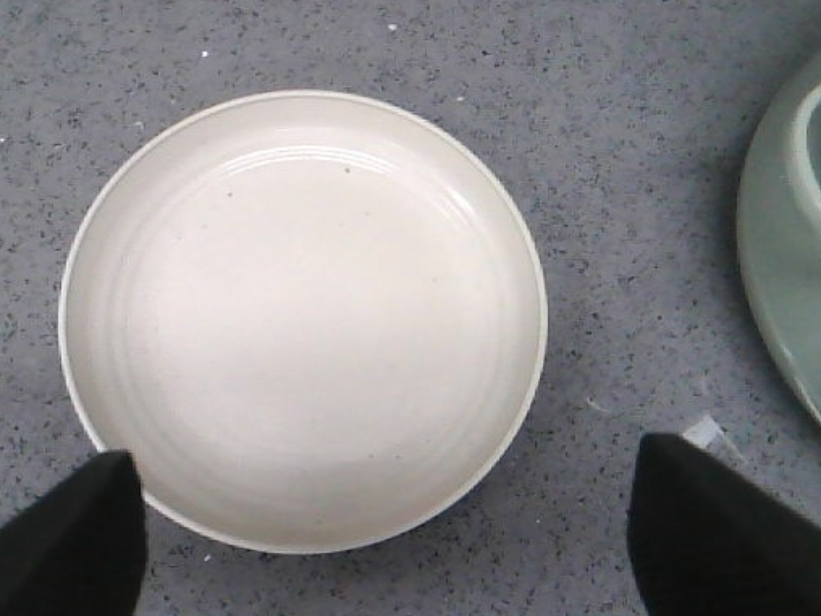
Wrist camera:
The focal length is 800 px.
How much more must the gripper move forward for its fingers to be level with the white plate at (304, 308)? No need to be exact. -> 22cm
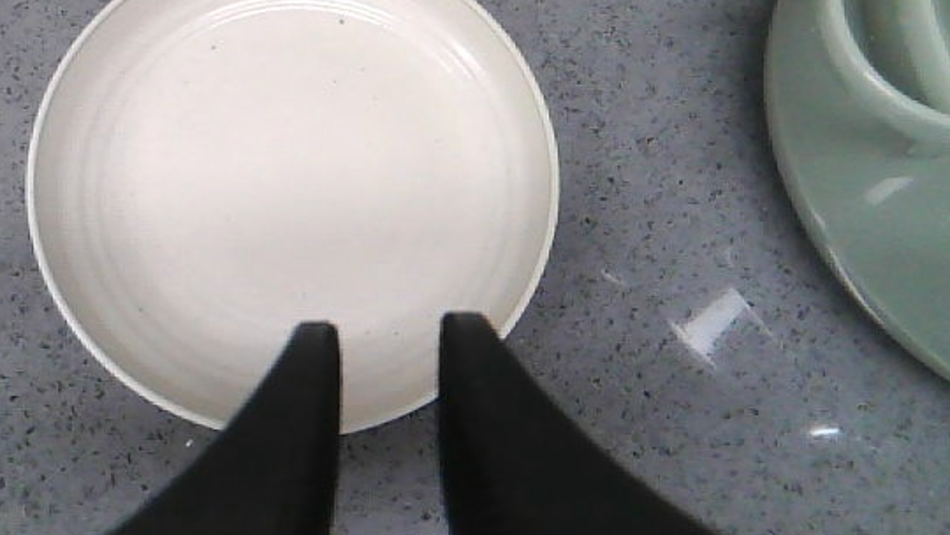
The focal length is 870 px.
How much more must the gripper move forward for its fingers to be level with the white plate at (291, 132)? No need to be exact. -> 23cm
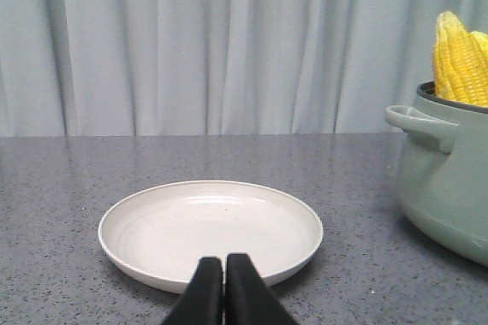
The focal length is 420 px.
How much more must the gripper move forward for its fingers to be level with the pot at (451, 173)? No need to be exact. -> 22cm
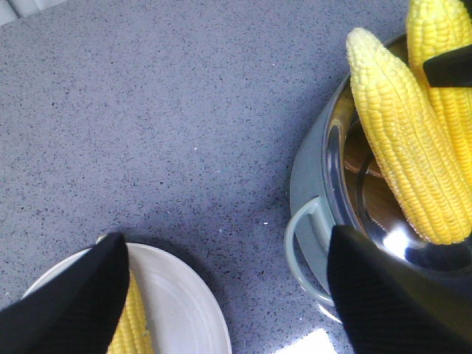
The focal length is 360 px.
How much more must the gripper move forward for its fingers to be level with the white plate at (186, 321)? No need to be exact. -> 16cm
